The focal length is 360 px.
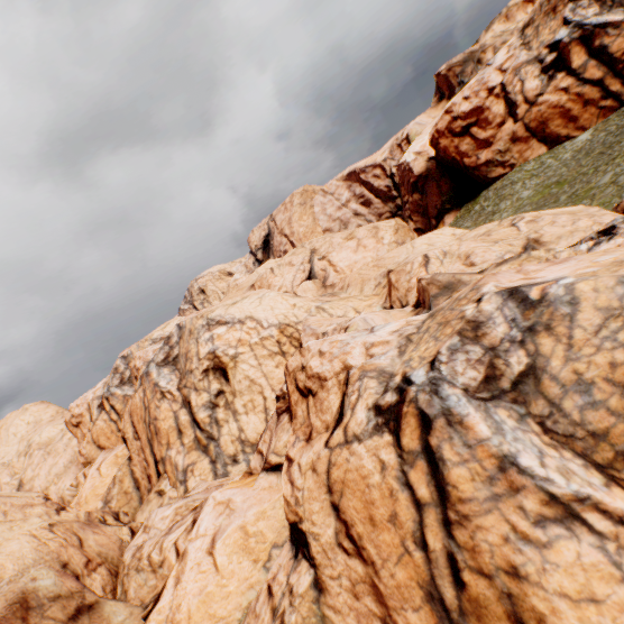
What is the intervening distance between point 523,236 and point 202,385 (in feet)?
75.9

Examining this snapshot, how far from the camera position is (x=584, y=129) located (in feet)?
120

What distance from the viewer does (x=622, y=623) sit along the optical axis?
5400mm

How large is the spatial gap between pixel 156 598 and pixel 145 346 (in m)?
31.9

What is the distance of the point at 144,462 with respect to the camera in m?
31.6

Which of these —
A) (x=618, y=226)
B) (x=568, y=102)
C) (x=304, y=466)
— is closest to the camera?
(x=304, y=466)

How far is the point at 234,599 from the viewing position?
1228 cm

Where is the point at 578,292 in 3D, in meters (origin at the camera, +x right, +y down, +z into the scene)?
(5.29, -0.40, 7.44)

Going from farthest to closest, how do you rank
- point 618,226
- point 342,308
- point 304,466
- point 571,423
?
point 342,308, point 618,226, point 304,466, point 571,423

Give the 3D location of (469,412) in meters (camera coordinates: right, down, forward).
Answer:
(3.16, 2.02, 7.44)

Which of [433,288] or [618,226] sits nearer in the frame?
[618,226]

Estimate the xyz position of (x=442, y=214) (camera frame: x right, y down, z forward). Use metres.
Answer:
(17.88, -13.43, 50.45)

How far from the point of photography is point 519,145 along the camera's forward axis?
131ft

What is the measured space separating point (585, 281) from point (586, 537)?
14.9 ft

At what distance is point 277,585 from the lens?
10963 millimetres

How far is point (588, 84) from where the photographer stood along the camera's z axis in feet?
115

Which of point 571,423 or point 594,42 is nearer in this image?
point 571,423

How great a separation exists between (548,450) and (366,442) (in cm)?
387

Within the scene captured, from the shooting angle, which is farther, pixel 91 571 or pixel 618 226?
pixel 91 571

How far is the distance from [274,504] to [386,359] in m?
8.08

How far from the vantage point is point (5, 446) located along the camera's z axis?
50.0 meters

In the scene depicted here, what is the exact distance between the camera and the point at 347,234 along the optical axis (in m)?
44.3

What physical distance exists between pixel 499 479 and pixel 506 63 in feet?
160
